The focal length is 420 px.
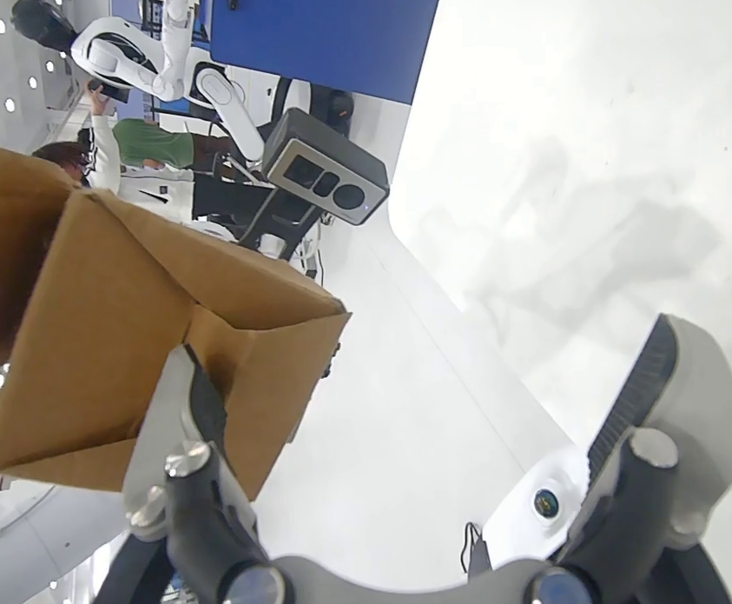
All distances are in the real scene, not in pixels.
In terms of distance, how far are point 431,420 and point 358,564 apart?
3.902 ft

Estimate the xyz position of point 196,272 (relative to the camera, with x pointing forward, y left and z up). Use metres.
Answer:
(0.119, 0.045, 0.008)

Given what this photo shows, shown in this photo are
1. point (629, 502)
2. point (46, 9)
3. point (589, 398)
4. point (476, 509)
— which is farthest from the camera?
point (46, 9)

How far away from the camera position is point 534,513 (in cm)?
70.2

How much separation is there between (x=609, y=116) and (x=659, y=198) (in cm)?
7.4

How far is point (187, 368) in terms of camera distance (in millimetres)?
107

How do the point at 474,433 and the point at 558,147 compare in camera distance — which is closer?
the point at 558,147

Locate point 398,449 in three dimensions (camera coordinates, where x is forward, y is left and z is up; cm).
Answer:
(199.2, -18.5, -70.5)

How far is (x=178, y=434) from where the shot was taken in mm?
91

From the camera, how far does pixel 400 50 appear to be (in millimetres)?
1324

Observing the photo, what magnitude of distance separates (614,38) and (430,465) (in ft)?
5.65

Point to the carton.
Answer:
(95, 330)

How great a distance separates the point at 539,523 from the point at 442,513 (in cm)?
109.9

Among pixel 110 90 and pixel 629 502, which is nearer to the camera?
pixel 629 502

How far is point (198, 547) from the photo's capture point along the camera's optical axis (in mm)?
69

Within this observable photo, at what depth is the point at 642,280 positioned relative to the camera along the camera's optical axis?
26.4 centimetres

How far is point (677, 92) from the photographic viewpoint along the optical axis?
24.3 cm

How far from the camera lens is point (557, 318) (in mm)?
328
